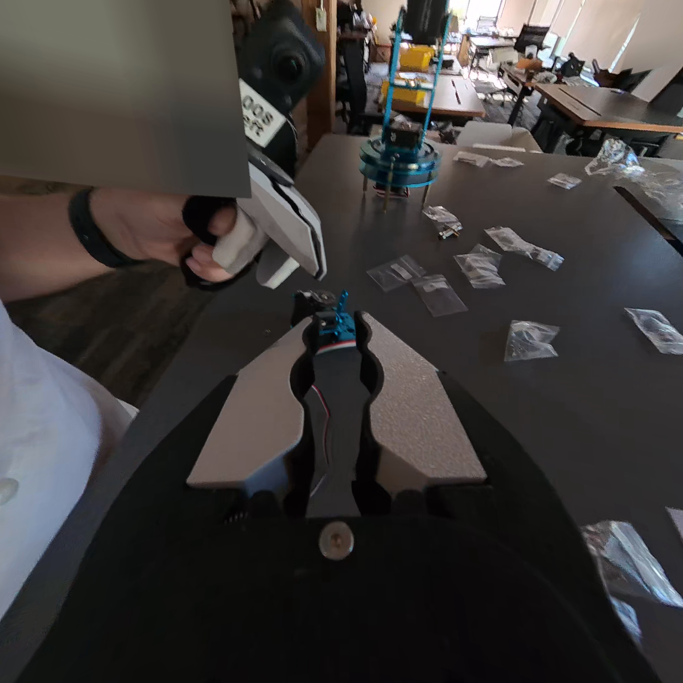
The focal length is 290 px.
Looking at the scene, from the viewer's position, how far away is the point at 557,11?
4759 millimetres

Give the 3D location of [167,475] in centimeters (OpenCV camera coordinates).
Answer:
(-4.0, 3.0, 6.5)

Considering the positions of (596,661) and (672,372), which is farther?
(672,372)

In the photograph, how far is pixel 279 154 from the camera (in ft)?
3.340

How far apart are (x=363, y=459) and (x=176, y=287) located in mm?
2012

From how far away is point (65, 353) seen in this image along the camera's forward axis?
4.897ft

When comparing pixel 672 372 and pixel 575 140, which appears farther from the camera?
pixel 575 140

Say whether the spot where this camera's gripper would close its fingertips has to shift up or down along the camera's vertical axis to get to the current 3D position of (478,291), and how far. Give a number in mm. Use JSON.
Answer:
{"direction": "up", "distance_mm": 44}

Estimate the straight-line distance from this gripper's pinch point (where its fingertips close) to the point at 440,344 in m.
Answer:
0.162

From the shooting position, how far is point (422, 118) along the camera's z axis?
7.072 ft

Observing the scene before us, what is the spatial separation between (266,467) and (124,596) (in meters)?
0.029

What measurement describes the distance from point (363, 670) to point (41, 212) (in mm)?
349

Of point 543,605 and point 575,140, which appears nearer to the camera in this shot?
point 543,605

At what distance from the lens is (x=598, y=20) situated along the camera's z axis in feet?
13.903

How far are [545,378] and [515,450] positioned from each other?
237mm

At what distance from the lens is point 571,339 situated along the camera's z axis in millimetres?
290

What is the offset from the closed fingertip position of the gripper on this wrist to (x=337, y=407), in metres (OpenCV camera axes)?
(-0.002, 0.068, 0.082)

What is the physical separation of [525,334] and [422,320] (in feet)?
0.321

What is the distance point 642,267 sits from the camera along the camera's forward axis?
373 millimetres

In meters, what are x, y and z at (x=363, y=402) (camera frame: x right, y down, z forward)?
(0.019, 0.051, 0.239)

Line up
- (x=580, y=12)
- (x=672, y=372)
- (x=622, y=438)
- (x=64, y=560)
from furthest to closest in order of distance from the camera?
1. (x=580, y=12)
2. (x=672, y=372)
3. (x=622, y=438)
4. (x=64, y=560)

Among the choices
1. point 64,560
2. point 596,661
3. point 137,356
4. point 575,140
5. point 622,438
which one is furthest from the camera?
point 575,140

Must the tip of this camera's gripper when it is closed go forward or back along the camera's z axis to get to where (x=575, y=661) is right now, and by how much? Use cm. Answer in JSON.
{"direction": "back", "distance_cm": 11.5}

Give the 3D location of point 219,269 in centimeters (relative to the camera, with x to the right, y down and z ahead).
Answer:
(-9.7, -5.7, 22.8)

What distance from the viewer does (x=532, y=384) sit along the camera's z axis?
25.6 centimetres

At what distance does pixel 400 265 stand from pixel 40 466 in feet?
1.185

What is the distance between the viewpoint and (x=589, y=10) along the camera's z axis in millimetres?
4357
